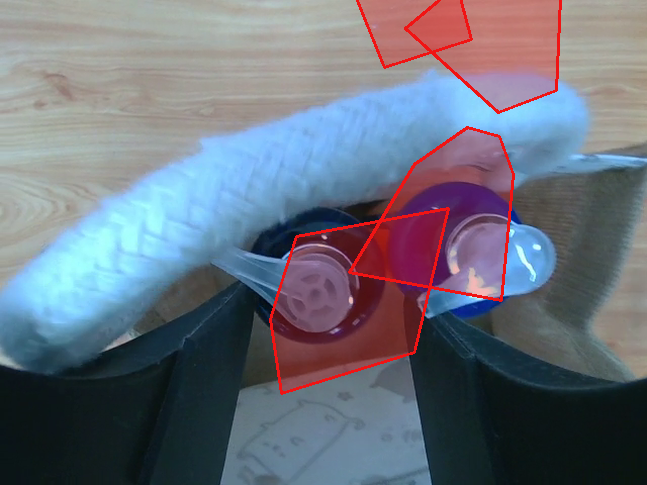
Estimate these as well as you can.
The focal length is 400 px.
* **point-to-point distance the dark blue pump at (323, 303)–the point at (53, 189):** 26.4 centimeters
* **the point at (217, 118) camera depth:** 28.0 centimeters
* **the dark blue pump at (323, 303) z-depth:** 10.9 centimeters
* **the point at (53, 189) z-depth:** 27.8 centimeters
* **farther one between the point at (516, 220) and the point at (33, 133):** The point at (33, 133)
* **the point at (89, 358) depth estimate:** 7.4 centimeters
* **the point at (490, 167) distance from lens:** 14.2 centimeters
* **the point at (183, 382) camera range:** 8.1 centimeters
